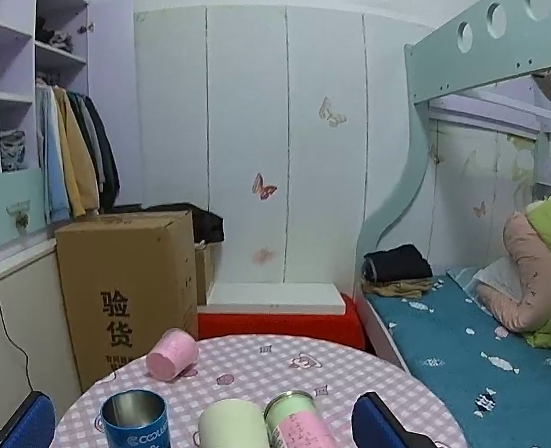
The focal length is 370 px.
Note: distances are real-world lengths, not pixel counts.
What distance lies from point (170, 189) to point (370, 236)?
1.049 m

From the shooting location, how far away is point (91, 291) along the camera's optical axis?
1175 mm

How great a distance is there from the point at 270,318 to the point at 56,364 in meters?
0.907

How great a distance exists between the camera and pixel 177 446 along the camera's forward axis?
38.7 cm

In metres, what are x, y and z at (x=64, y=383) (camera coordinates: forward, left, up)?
(1.155, 0.793, -0.594)

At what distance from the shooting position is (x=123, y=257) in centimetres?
115.2

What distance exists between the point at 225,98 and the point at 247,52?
27.5 centimetres

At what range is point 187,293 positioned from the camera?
1.341 metres

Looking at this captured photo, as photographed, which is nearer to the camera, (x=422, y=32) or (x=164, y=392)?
(x=164, y=392)

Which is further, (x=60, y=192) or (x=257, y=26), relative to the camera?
(x=257, y=26)

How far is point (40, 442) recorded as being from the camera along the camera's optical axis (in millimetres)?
76

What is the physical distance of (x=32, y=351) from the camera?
0.977 meters

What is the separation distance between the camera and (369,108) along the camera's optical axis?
5.955 ft

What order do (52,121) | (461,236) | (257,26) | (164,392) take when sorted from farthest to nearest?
(461,236)
(257,26)
(52,121)
(164,392)

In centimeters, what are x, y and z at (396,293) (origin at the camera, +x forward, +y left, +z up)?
(164.8, -57.2, -29.6)

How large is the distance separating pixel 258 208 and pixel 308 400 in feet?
4.940

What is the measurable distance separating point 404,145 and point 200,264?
47.28 inches

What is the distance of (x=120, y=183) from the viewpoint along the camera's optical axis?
175.0 cm

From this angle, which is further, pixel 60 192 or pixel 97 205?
pixel 97 205

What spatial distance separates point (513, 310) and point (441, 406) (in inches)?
45.10

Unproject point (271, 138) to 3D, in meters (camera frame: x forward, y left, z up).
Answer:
(1.826, 0.009, 0.424)

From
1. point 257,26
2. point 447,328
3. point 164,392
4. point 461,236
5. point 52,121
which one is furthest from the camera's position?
point 461,236

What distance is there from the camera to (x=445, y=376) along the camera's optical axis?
3.359ft
